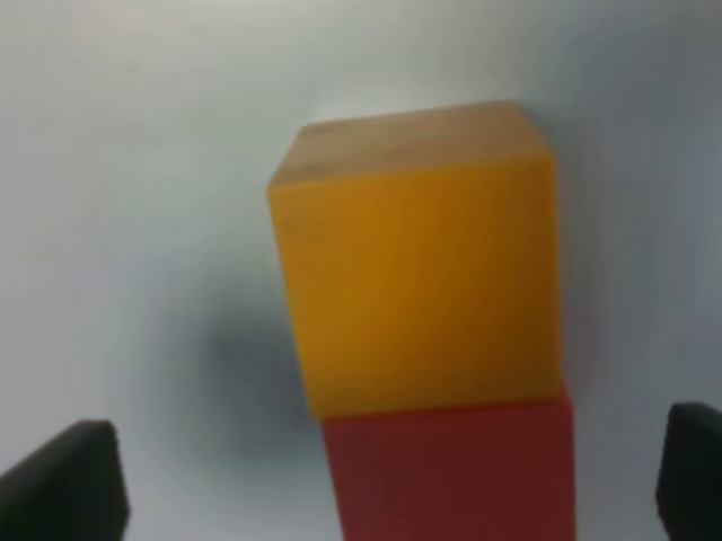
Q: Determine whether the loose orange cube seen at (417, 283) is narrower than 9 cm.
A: Yes.
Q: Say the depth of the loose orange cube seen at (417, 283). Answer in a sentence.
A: The camera is 10.6 cm from the loose orange cube seen at (417, 283).
